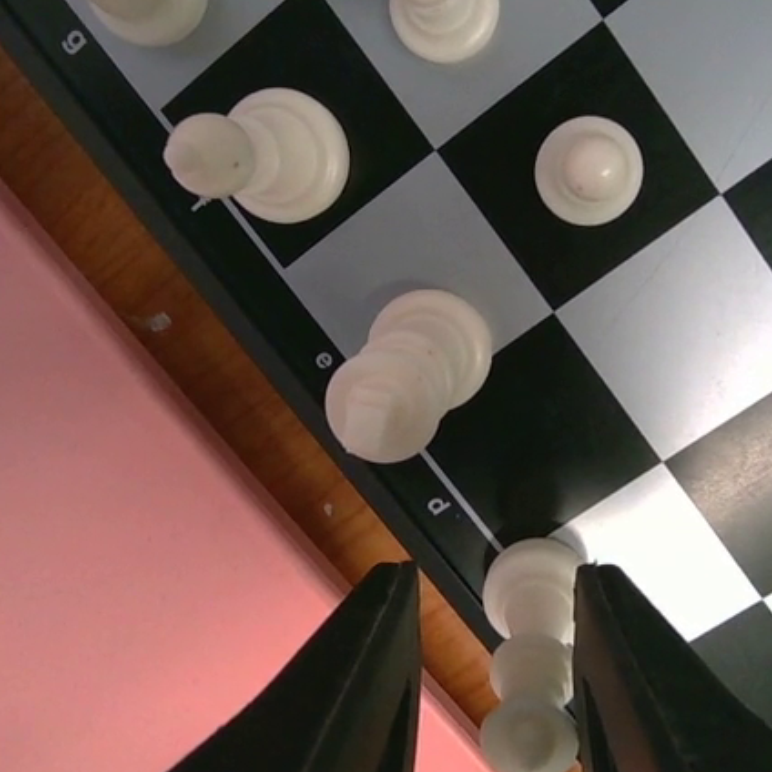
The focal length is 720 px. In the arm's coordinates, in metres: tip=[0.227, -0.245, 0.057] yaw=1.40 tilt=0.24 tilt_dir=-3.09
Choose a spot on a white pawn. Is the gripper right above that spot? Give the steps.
White pawn: at (446, 0)
Spot straight below the gripper: (508, 516)
Error right in the image ≈ -0.007 m
Error up in the image ≈ 0.078 m
Image right, in the arm's axes = (cos(yaw), sin(yaw)) = (cos(1.40), sin(1.40)) = (0.170, 0.985)
Image up, in the arm's axes = (-sin(yaw), cos(yaw)) = (-0.985, 0.170)
Move = error right × image right + error up × image up = -0.007 × (0.170, 0.985) + 0.078 × (-0.985, 0.170) = (-0.078, 0.006) m
New position = tip + move = (0.227, -0.245) + (-0.078, 0.006) = (0.149, -0.239) m
Distance to move = √((-0.078)² + 0.006²) = 0.078 m
Lined up (within 0.02 m)? 0.078 ≥ 0.02, so no
